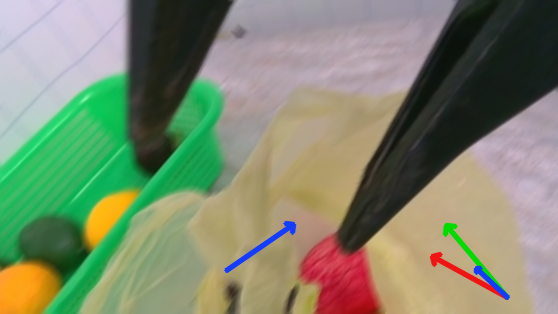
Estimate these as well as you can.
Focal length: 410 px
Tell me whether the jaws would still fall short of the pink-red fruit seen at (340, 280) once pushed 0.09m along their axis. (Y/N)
Y

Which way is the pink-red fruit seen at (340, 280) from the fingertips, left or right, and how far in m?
Right 0.066m

